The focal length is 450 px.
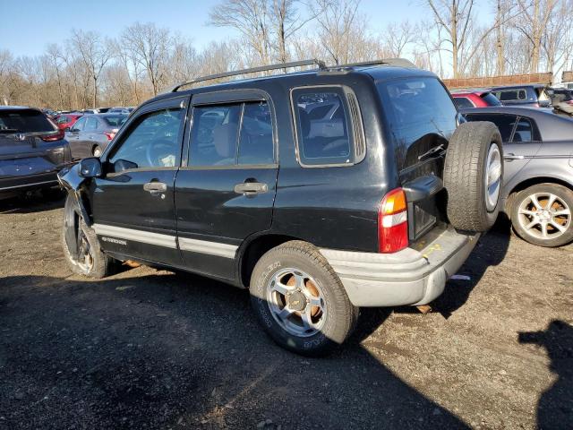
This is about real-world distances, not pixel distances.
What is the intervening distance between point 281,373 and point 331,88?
1.85m

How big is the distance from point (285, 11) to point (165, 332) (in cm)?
3030

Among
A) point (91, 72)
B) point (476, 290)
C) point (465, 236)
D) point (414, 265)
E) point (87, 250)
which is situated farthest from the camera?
point (91, 72)

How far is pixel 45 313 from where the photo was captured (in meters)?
3.86

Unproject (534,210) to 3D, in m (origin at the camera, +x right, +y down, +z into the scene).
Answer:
(2.83, -0.05, 5.09)

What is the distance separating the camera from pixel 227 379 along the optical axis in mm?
2840

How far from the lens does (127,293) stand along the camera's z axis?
425 cm

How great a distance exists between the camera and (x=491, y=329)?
3301 millimetres

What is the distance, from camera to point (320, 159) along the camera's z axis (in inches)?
110

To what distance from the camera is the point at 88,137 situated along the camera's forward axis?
13.1 meters

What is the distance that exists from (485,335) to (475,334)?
66mm

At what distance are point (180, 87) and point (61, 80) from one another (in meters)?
63.7

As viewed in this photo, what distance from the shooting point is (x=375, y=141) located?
2613 millimetres

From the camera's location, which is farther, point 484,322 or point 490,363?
point 484,322

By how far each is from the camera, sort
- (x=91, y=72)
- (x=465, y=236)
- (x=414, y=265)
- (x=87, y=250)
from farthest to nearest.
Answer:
(x=91, y=72), (x=87, y=250), (x=465, y=236), (x=414, y=265)

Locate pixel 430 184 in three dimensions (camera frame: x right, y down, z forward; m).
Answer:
(0.92, -0.20, 2.84)

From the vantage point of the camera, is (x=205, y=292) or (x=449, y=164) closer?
(x=449, y=164)

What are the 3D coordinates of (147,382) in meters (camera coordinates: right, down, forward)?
(-0.89, 1.07, 2.83)

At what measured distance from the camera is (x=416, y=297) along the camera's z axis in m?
2.65

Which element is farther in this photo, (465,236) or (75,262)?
(75,262)

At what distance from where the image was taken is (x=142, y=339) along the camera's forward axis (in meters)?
3.37

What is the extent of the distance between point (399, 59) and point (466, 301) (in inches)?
81.4

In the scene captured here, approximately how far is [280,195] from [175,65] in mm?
43394
